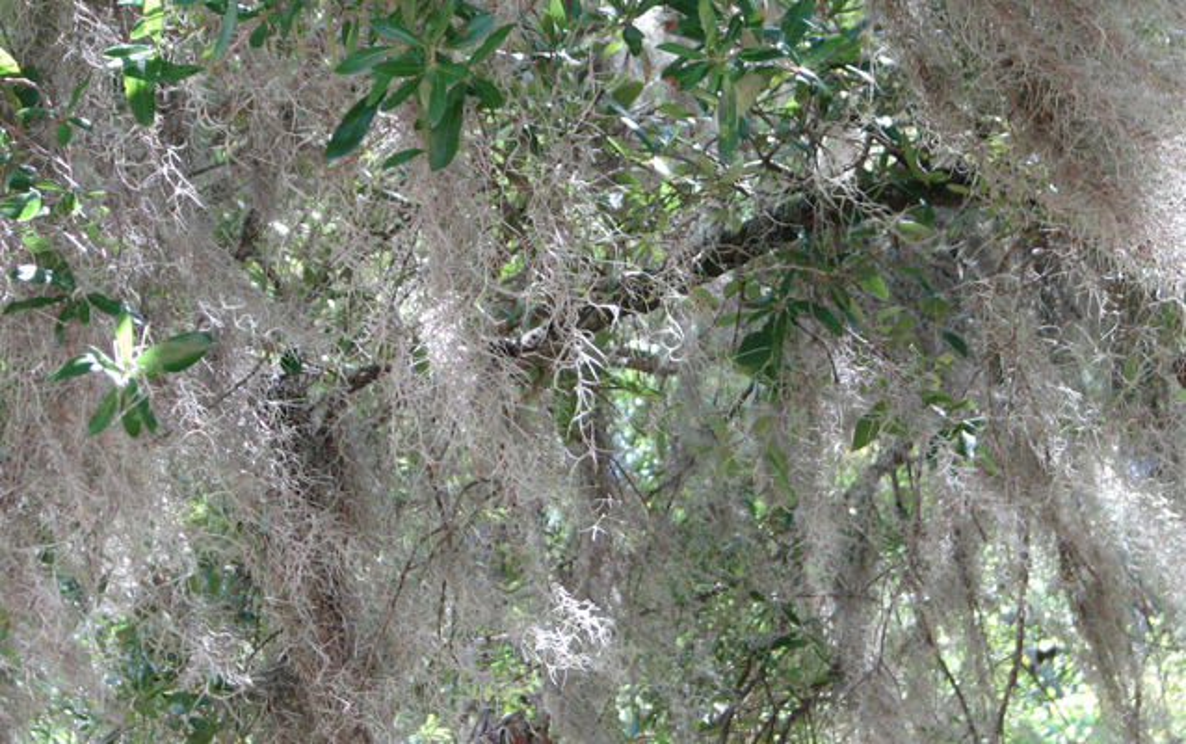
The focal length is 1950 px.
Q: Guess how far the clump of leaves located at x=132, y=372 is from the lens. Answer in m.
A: It's roughly 1.50 m from the lens.
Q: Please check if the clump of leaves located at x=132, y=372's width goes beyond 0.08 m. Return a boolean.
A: true
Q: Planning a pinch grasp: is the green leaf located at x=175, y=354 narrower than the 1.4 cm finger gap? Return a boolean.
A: false
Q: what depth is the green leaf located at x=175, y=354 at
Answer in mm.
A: It's about 1523 mm away.
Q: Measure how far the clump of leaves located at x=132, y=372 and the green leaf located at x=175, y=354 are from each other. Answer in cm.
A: About 4 cm apart.
